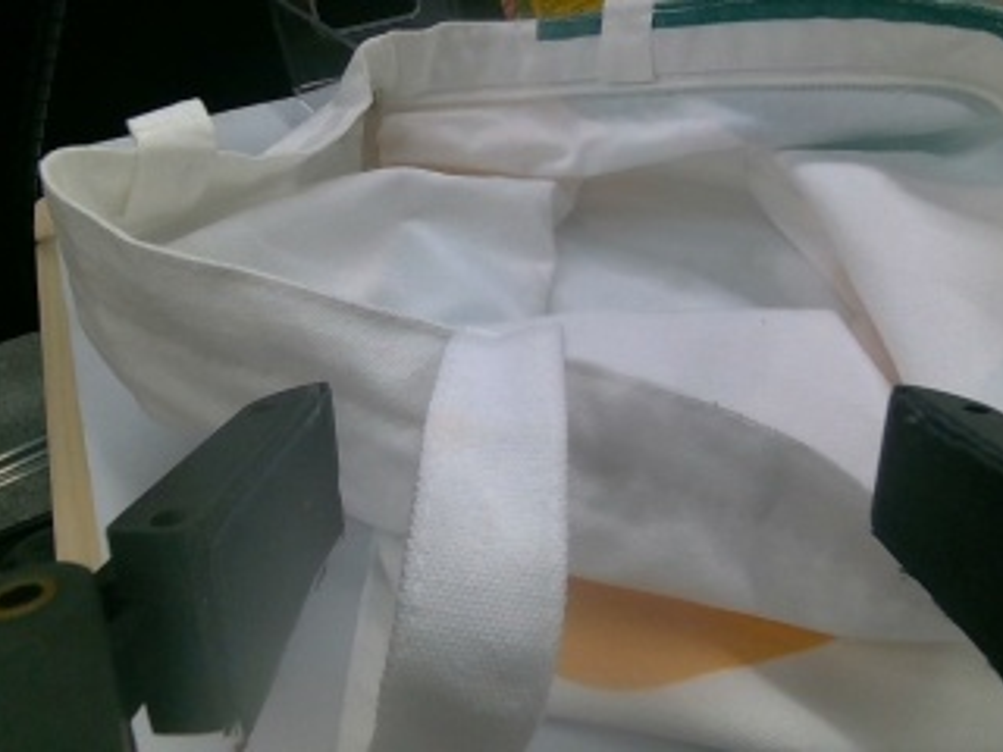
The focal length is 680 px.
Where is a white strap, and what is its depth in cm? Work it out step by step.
Location: (477, 621)
Edge pixels: (410, 530), (564, 558)
Apparent size = √((564 − 410)² + (558 − 530)²) = 157 px
Physical size ≈ 2.3 cm
Distance from the camera = focal length × physical size ÷ apparent size = 680 × 2.3 ÷ 157 = 10.0 cm
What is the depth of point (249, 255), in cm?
22.8
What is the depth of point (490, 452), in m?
0.111
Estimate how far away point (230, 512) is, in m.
0.067
